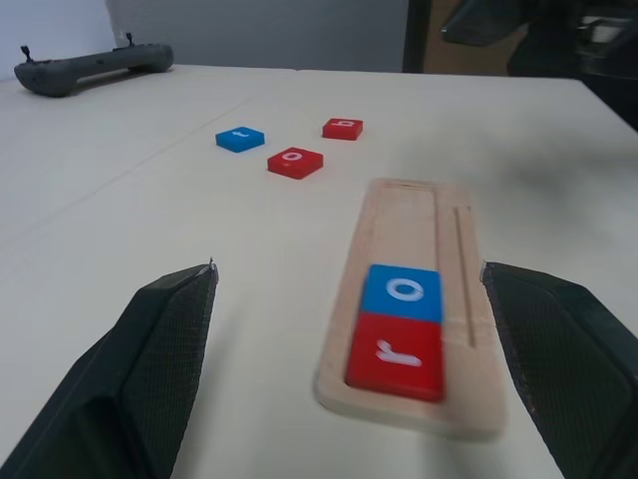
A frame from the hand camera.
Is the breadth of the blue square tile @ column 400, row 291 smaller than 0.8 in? no
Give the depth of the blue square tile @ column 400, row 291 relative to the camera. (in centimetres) 16.0 cm
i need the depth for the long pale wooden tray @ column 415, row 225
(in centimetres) 21.5 cm
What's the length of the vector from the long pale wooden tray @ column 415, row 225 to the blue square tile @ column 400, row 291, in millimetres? 66 mm
